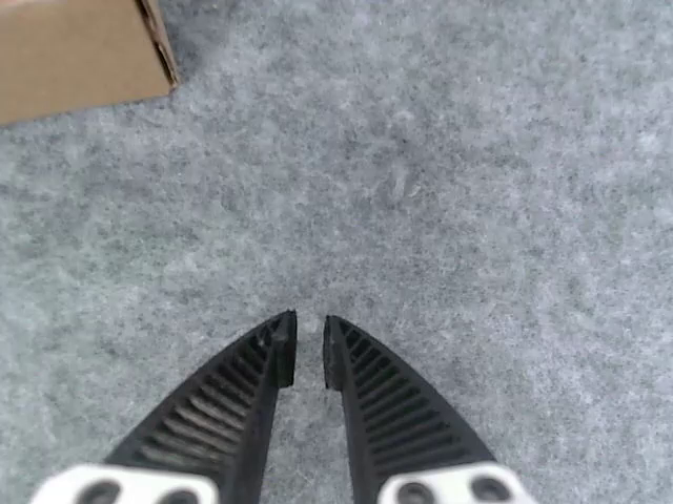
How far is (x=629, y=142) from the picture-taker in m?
0.163

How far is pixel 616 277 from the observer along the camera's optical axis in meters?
0.160

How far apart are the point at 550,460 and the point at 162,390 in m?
0.123

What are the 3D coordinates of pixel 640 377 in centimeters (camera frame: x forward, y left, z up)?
(15.9, -9.9, -4.2)

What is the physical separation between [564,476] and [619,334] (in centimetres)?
5.0

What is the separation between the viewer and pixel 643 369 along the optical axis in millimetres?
159

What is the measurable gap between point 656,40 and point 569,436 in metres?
0.140

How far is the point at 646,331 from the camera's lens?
0.524ft

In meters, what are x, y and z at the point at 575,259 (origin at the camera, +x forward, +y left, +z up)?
(0.158, -0.077, -0.002)

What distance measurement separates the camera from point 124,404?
139mm

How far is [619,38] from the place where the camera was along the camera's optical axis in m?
0.165

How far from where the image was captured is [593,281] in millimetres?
159

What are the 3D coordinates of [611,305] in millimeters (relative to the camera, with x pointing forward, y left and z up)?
(159, -89, -17)

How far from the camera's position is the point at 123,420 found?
13.8cm

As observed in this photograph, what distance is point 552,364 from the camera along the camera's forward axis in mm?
155
